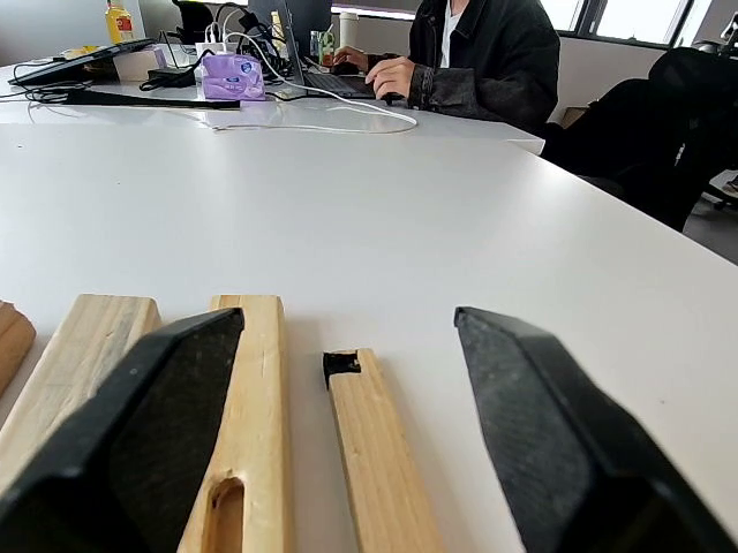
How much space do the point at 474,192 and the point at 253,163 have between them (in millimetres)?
248

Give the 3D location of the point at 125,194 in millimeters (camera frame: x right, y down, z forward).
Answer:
(-204, -88, 303)

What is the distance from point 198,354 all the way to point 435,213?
28.7 centimetres

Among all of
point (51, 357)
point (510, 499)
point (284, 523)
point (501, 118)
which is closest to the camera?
point (510, 499)

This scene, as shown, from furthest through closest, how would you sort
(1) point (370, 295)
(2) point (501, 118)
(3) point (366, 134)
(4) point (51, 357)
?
(2) point (501, 118) → (3) point (366, 134) → (1) point (370, 295) → (4) point (51, 357)

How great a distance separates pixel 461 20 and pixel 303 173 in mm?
728

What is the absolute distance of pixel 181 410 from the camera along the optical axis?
0.069 meters

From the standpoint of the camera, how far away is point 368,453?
118 millimetres

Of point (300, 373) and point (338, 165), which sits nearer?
point (300, 373)

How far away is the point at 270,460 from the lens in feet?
0.372

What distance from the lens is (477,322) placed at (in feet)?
0.287

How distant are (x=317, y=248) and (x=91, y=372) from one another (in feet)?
0.523

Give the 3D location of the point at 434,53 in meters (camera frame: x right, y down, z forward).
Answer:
(0.181, -0.610, 0.880)

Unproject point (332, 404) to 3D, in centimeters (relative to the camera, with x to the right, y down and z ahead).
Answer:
(-1.2, 4.3, 13.9)

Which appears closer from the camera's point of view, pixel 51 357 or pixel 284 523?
pixel 284 523

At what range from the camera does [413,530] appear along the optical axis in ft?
0.327

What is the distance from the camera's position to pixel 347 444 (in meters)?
0.121

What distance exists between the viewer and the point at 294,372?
0.542 ft

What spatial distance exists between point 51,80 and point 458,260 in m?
0.846

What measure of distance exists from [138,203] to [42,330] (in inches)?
5.98

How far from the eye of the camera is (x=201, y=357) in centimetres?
7.7

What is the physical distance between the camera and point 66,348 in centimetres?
13.6

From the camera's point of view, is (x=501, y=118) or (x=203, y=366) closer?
(x=203, y=366)
